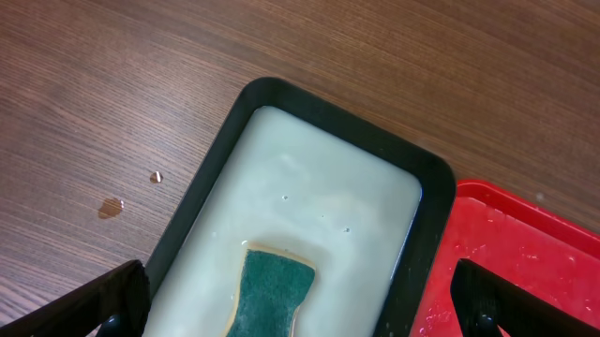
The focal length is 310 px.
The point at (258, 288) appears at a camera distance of 24.3 cm.
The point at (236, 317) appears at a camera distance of 23.7 cm.
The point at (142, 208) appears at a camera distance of 24.7 cm.
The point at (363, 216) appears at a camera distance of 26.5 cm.
